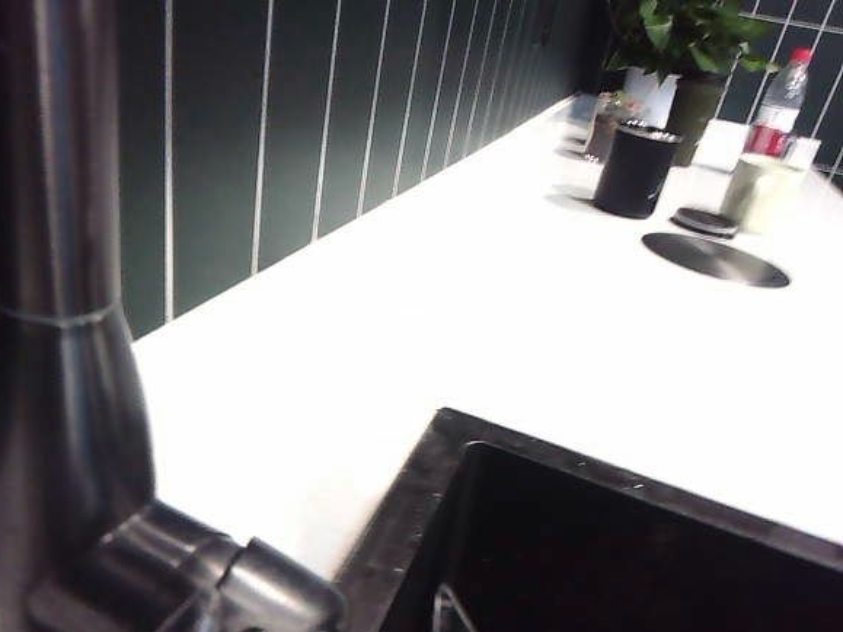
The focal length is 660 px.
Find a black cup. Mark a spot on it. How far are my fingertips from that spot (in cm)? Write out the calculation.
Where the fingertips would meet: pixel (324, 616), depth ≈ 9.5 cm
Black cup: pixel (635, 171), depth ≈ 81.2 cm
Forward = object depth - fingertip depth = 81.2 - 9.5 = 71.7 cm
Right of the fingertips ≈ 31.0 cm
Down from the fingertips ≈ -25.8 cm
Straight-line distance = √(forward² + right² + down²) = √(71.7² + 31.0² + (-25.8)²) = 82.3 cm
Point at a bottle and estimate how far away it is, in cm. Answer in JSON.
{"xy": [785, 102], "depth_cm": 103.7}
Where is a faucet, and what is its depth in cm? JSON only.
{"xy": [58, 366], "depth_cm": 13.9}
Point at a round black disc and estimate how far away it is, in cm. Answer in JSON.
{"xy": [715, 258], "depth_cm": 77.1}
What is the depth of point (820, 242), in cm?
92.5
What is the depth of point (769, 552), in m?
0.332
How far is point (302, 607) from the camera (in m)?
0.140
